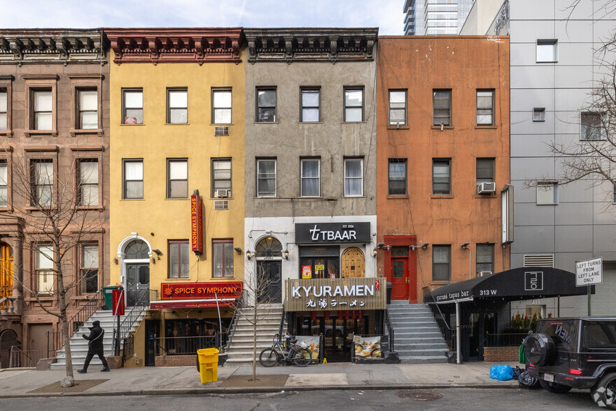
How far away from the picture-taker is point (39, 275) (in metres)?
19.9

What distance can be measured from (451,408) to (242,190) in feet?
40.3

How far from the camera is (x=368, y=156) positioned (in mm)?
19822

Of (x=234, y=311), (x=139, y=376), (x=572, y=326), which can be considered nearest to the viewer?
(x=572, y=326)

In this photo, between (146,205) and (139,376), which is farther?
(146,205)

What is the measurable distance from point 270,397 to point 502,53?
16.7 m

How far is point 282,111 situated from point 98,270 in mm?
10303

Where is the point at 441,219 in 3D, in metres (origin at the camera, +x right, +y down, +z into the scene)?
(5.63, 0.59, 19.62)

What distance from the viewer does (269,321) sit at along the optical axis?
1776cm

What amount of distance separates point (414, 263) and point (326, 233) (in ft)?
12.7

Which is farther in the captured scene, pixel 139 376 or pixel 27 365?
pixel 27 365

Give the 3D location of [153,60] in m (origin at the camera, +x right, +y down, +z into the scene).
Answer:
(-6.71, -6.30, 20.21)

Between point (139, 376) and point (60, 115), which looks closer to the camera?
point (139, 376)

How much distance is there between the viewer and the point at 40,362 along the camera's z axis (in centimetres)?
1638

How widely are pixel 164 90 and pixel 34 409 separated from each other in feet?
43.8

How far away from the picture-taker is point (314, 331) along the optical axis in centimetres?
1796

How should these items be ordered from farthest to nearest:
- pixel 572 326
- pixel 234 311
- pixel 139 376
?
1. pixel 234 311
2. pixel 139 376
3. pixel 572 326

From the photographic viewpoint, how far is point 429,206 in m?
19.7

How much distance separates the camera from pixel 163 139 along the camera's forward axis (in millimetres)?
20102

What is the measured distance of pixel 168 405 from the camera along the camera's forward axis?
11541 millimetres

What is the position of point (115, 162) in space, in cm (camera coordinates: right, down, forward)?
(-825, -184, 1993)

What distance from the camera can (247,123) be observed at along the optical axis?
20.0 metres

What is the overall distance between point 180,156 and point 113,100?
12.4 ft
